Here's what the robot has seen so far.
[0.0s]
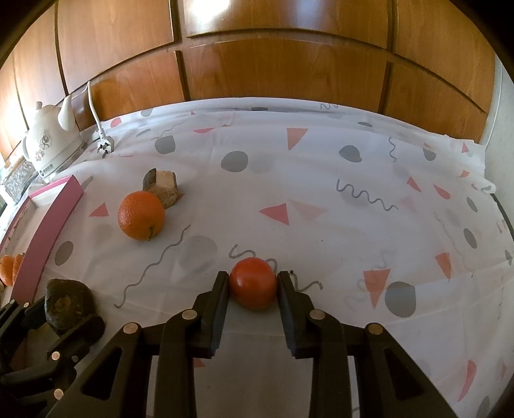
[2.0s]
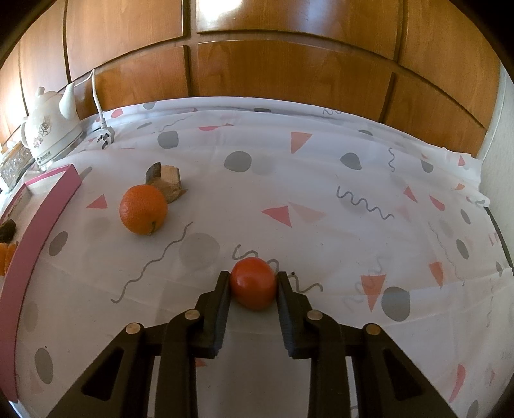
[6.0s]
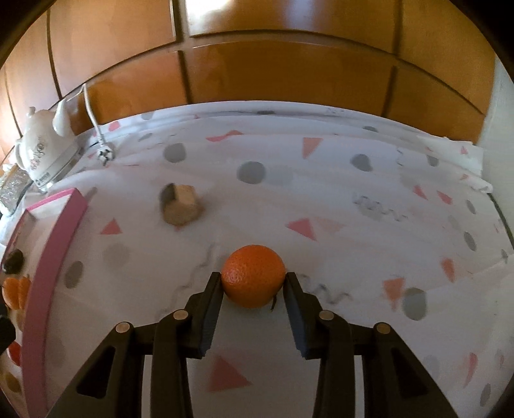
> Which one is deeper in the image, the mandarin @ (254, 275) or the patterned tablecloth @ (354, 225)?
the patterned tablecloth
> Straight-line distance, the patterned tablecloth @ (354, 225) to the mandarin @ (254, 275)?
approx. 4.4 inches
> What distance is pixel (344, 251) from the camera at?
approx. 5.8 inches
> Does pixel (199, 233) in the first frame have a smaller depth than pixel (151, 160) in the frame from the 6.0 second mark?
yes
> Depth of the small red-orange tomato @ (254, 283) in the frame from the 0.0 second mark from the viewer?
approx. 4.0 inches
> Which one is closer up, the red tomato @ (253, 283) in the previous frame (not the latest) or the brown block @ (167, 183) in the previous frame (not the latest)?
the red tomato
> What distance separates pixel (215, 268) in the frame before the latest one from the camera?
approx. 5.1 inches
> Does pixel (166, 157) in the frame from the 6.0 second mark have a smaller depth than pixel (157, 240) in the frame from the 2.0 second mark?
no
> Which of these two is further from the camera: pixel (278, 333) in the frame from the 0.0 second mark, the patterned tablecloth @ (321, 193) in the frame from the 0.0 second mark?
the patterned tablecloth @ (321, 193) in the frame from the 0.0 second mark
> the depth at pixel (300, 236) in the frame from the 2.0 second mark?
approx. 5.9 inches
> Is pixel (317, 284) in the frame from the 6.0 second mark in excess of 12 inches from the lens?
no
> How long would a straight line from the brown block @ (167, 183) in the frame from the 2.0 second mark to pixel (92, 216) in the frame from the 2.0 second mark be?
approx. 3.6 inches
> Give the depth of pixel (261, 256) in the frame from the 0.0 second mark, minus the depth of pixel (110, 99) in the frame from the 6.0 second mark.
-5.8 inches
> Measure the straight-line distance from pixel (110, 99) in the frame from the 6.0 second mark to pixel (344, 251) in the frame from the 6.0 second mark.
approx. 19.8 inches
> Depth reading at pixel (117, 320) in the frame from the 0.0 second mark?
approx. 3.9 inches
